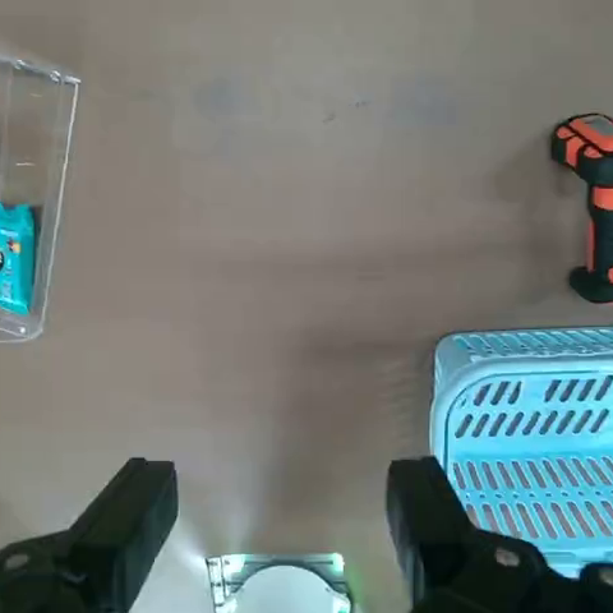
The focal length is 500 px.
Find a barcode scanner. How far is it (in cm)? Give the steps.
Pixel: (602, 187)
Edge pixels: (604, 115), (604, 303)
Span in pixels = 303 − 115 = 188 px
Actual span ≈ 19.5 cm
Distance from the camera = focal length × actual span / span in pixels = 500 × 19.5 / 188 = 51.9 cm
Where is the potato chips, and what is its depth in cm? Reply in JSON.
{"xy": [7, 258], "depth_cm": 55.7}
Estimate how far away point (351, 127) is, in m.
0.541
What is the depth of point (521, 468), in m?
0.620
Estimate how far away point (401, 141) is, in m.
0.543
